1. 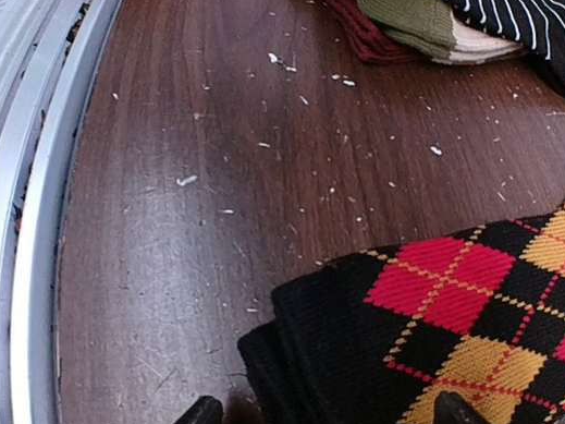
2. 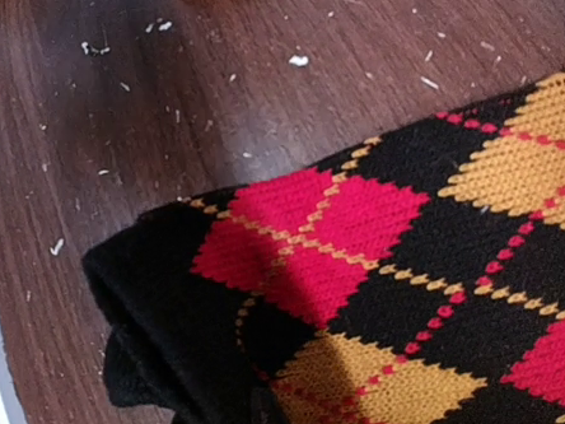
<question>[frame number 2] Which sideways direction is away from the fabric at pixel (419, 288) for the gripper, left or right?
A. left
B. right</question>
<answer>A.</answer>
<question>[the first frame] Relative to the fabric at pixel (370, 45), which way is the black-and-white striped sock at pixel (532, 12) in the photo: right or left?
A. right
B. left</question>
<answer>A.</answer>
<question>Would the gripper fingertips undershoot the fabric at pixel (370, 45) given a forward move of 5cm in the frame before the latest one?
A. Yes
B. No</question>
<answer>A.</answer>
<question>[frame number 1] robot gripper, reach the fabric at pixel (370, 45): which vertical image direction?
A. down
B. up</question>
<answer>B.</answer>
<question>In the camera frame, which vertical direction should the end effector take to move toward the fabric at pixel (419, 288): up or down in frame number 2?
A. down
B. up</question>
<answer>B.</answer>
